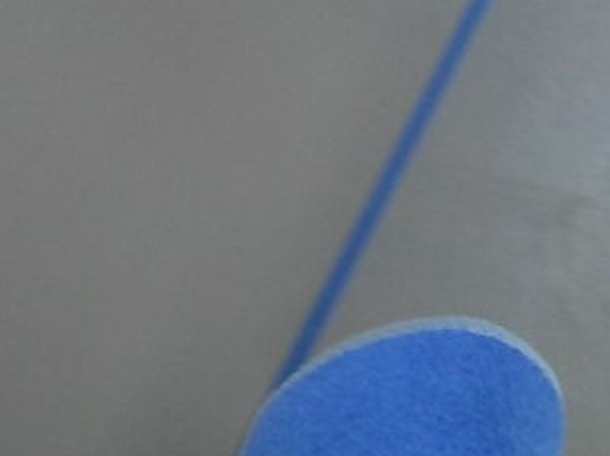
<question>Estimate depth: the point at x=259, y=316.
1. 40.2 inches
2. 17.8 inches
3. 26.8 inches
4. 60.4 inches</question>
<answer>2</answer>
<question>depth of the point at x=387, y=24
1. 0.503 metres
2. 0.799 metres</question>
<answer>1</answer>
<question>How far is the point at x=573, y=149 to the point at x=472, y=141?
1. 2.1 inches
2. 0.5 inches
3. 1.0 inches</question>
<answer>1</answer>
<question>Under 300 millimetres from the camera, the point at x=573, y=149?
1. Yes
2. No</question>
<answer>2</answer>
